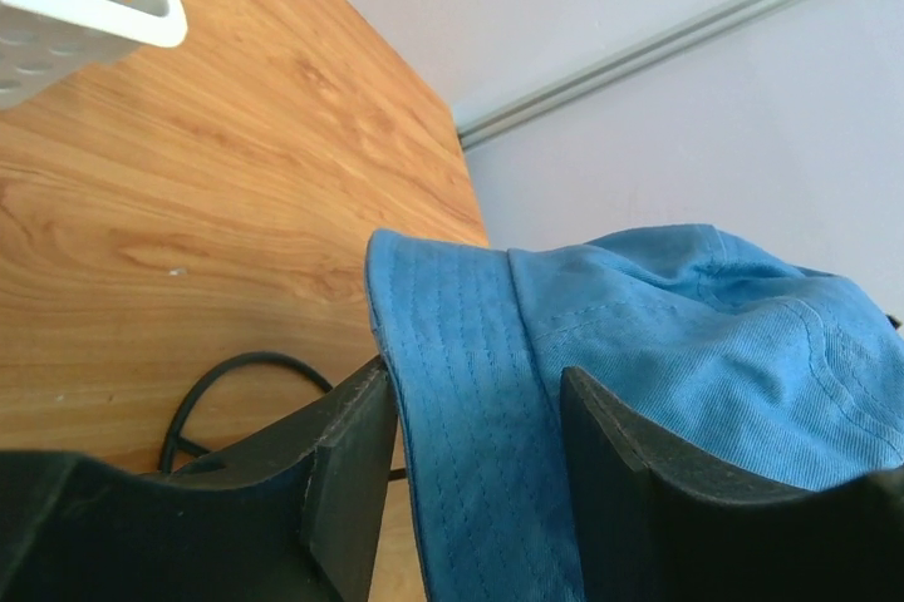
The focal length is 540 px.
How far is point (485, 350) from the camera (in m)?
0.148
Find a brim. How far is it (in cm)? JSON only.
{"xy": [478, 414], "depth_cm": 13.7}
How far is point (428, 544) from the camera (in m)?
0.121
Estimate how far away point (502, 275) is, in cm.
16.8
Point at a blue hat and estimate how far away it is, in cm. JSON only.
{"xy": [741, 344], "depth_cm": 14.9}
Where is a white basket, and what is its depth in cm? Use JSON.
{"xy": [16, 43], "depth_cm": 15.8}
